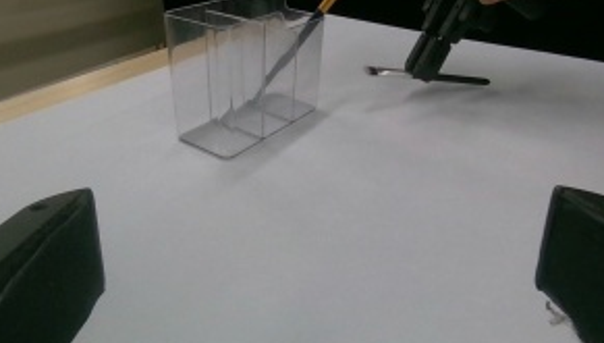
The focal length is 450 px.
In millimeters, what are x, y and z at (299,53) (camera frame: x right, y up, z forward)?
(-2, 95, 364)

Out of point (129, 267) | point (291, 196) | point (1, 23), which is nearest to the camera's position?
point (129, 267)

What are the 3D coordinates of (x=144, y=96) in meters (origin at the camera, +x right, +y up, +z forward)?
(-0.154, 0.073, 0.429)

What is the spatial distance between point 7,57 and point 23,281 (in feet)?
5.341

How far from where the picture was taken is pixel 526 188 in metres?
0.328

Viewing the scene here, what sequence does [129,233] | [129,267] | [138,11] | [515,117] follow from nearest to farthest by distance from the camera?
[129,267] < [129,233] < [515,117] < [138,11]

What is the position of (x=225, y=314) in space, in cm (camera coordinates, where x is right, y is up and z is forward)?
(-3.8, -7.0, 21.6)

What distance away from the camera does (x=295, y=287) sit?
0.769 ft

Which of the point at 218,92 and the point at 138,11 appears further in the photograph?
the point at 138,11

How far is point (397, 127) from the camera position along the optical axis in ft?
1.316

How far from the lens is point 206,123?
33.7 cm

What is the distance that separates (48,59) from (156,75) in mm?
1270

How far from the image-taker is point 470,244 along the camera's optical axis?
0.273 meters

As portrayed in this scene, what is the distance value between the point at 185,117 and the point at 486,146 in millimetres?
245

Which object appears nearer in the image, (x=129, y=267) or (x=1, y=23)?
(x=129, y=267)

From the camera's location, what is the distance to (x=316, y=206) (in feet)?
0.970

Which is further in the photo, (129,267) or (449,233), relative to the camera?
(449,233)

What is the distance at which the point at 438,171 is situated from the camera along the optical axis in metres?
0.342

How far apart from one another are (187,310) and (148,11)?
1805 millimetres

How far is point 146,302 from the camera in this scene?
0.717 feet

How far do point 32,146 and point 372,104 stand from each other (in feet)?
0.986

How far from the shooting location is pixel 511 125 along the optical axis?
16.35 inches

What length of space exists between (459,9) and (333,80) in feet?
0.460
